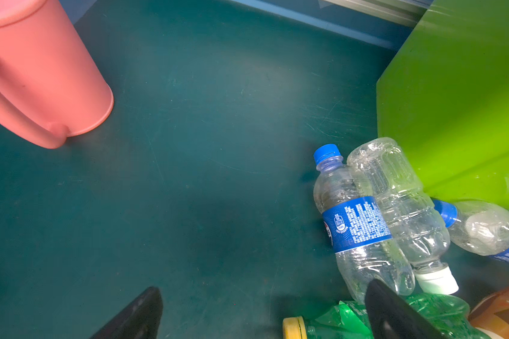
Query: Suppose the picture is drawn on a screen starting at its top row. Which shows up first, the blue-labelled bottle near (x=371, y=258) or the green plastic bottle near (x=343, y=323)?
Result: The blue-labelled bottle
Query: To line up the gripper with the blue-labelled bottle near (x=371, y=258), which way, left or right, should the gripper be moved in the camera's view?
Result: Right
